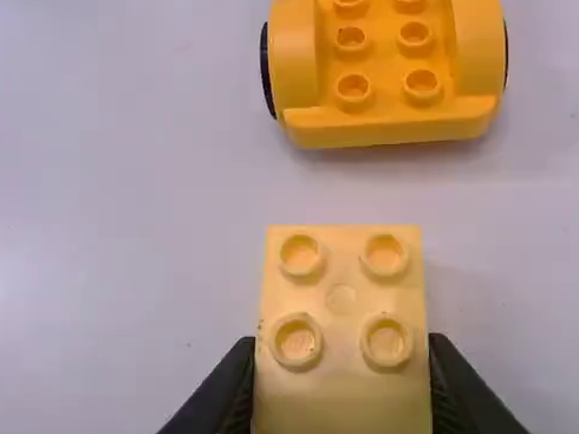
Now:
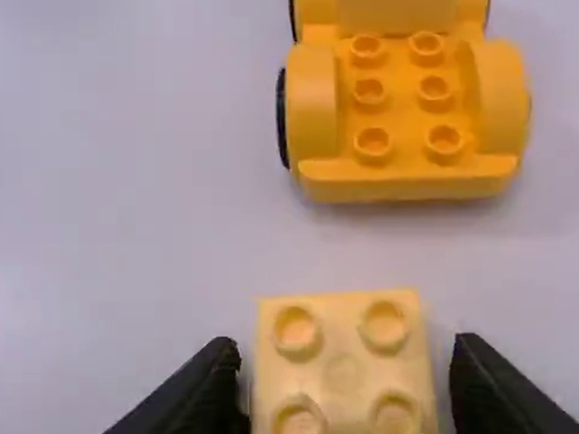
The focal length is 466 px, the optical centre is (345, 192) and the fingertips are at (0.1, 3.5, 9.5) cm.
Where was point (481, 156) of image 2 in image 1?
[460, 99]
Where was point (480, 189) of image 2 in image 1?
[459, 131]
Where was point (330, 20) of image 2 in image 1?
out of view
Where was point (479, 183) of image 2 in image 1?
[457, 125]
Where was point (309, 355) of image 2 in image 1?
[312, 280]
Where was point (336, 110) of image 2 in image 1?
[316, 59]
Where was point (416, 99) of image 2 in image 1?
[396, 46]
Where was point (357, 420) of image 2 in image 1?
[352, 339]
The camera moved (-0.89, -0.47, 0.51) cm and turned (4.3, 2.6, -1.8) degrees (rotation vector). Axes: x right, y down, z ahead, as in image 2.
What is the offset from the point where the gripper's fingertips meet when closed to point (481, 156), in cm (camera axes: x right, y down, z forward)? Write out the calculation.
Same point in image 1: (460, 99)
Lens distortion: small
With the camera's turn undone = (460, 99) rotated by (-4.3, -2.6, 1.8) degrees = (439, 139)
Shift in x = 439 - 481 = -42 px
Pixels from centre = 439 - 345 = 94 px
Depth = (focal length * move right - pixels from centre * move ahead) / shift = (466 * (-0.89) - 94 * 0.51) / (-42) = (-414.74 - 47.94) / (-42) = -462.68 / (-42) = 11.0 cm
Right of the camera = (x - centre x) * depth / focal length = (481 - 345) * 11.0 / 466 = 3.2 cm
Down from the camera = (y - centre y) * depth / focal length = (156 - 192) * 11.0 / 466 = -0.8 cm
From the fingertips = (right, down, depth) - fingertips = (3.2, -0.8, 11.0) - (0.1, 3.5, 9.5) = (3.1, -4.3, 1.5) cm
Between the fingers? no
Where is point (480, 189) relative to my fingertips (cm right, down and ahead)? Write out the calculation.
Same point in image 1: (459, 131)
Lens distortion: small
With the camera's turn undone = (459, 131) rotated by (-4.3, -2.6, 1.8) degrees = (437, 170)
Shift in x = 437 - 480 = -43 px
Pixels from centre = 437 - 345 = 92 px
Depth = (focal length * move right - pixels from centre * move ahead) / shift = (466 * (-0.89) - 92 * 0.51) / (-43) = (-414.74 - 46.92) / (-43) = -461.66 / (-43) = 10.7 cm
Right of the camera = (x - centre x) * depth / focal length = (480 - 345) * 10.7 / 466 = 3.1 cm
Down from the camera = (y - centre y) * depth / focal length = (189 - 192) * 10.7 / 466 = -0.1 cm
From the fingertips = (right, down, depth) - fingertips = (3.1, -0.1, 10.7) - (0.1, 3.5, 9.5) = (3.0, -3.6, 1.2) cm
Between the fingers? no
